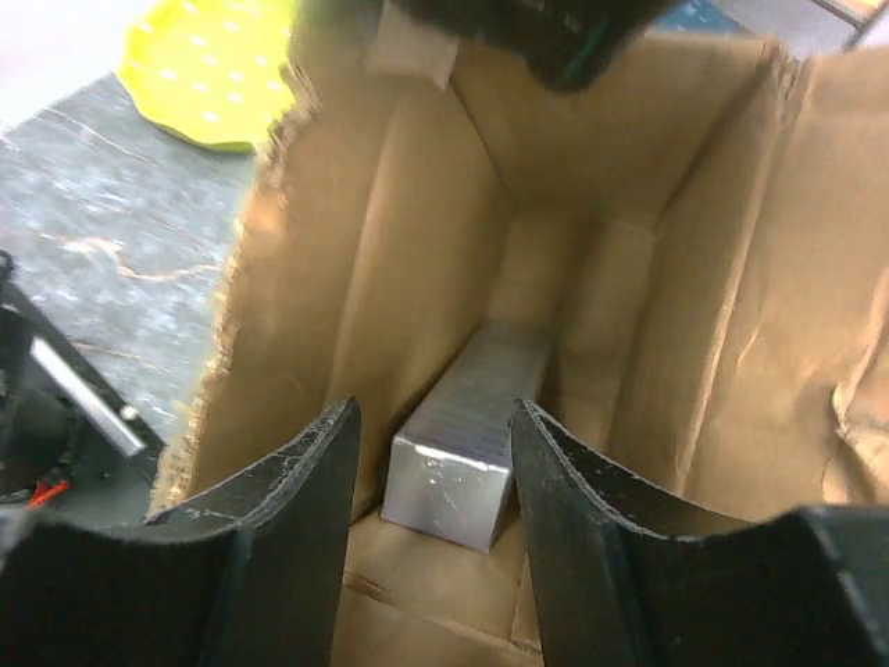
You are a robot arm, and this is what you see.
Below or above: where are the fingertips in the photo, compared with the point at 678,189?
Below.
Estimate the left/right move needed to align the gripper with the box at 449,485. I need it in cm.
Right: 0.5 centimetres.
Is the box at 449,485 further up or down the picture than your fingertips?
Down.
